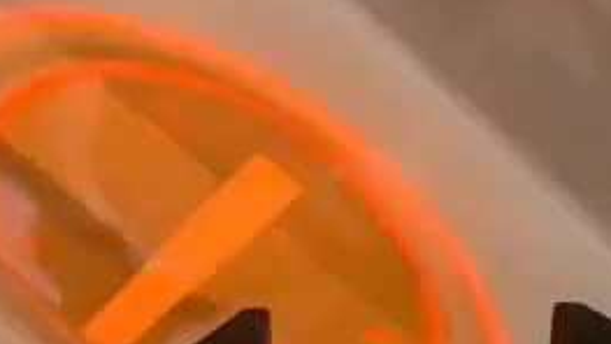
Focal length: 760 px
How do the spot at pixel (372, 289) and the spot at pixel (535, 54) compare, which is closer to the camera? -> The spot at pixel (535, 54)
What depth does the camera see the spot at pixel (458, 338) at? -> 16.2 cm
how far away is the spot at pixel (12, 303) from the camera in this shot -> 22.2 cm
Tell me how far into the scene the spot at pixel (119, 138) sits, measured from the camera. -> 16.3 cm
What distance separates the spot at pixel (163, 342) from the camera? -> 20.5 cm
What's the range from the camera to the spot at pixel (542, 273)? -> 14.3 cm
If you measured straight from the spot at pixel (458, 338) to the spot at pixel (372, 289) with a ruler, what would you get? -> 2.2 cm
